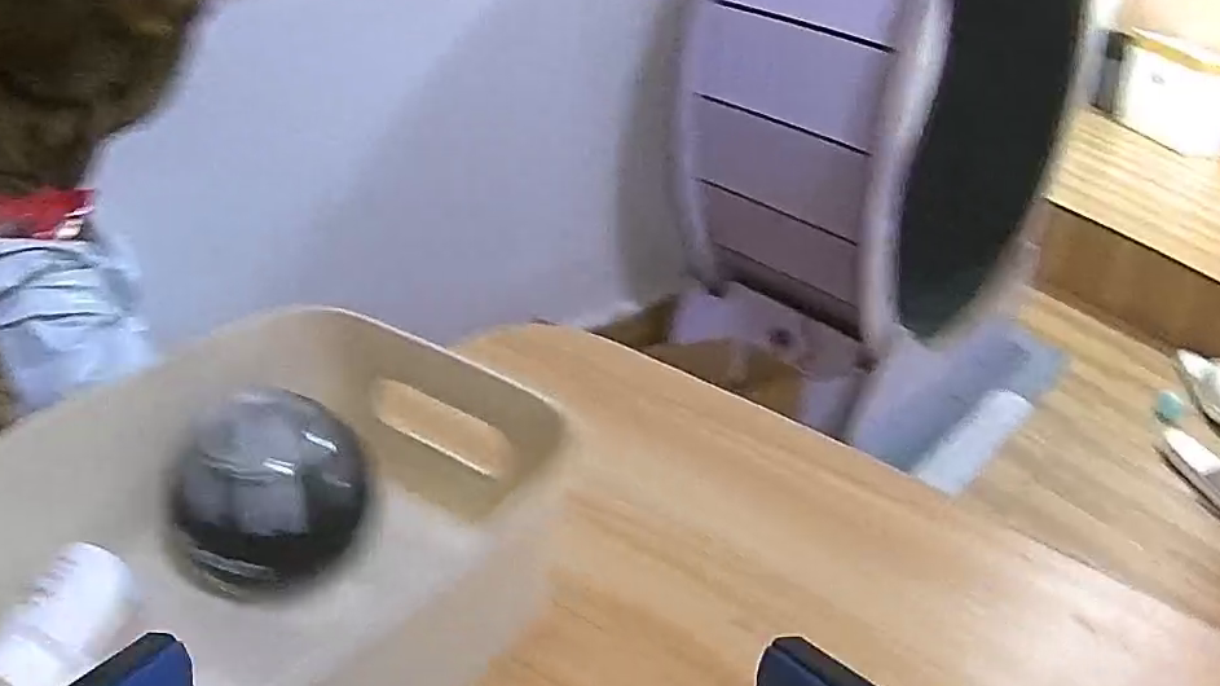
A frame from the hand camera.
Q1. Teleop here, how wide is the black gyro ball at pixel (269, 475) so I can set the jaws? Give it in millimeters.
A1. 67

